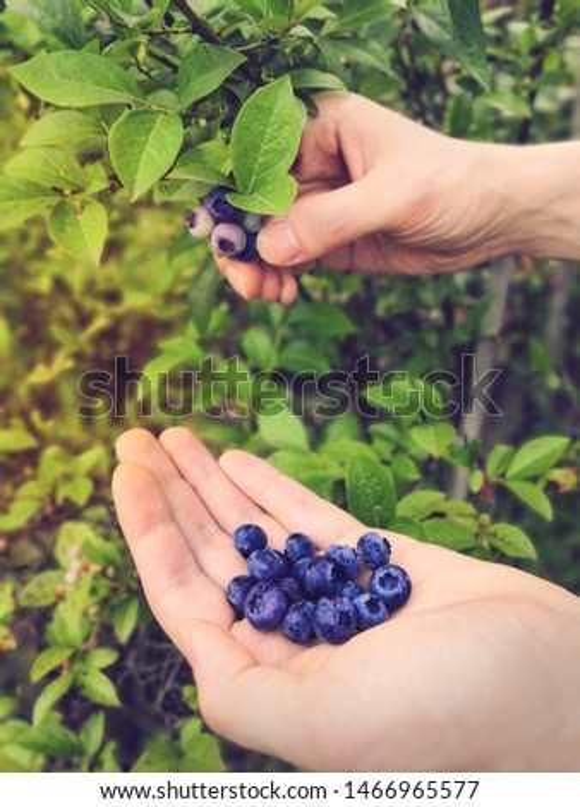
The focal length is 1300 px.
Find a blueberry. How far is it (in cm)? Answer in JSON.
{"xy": [265, 606], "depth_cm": 43.6}
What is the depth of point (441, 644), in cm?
39.5
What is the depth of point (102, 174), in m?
0.43
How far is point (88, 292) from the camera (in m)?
0.63
